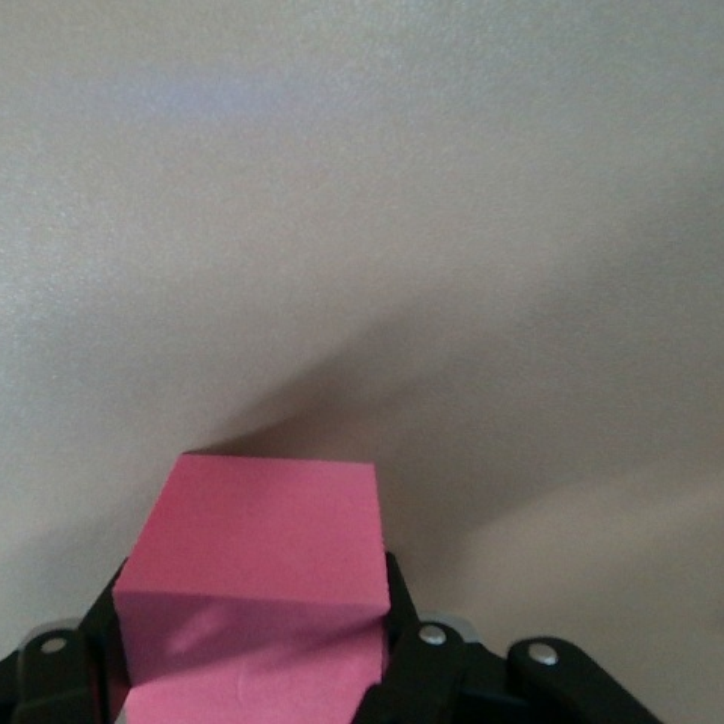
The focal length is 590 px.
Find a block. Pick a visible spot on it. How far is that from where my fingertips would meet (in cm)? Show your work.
Where the fingertips would meet: at (260, 576), depth ~ 16.4 cm
Block: at (254, 596), depth ~ 11.4 cm
Ahead = object depth - fingertip depth = 11.4 - 16.4 = -5.0 cm
Right of the fingertips ~ 0.2 cm
Down from the fingertips ~ -1.4 cm
Total distance = sqrt(ahead**2 + right**2 + down**2) = sqrt((-5.0)**2 + 0.2**2 + (-1.4)**2) = 5.2 cm
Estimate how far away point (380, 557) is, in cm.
12.9
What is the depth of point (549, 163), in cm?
14.3
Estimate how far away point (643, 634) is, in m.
0.188
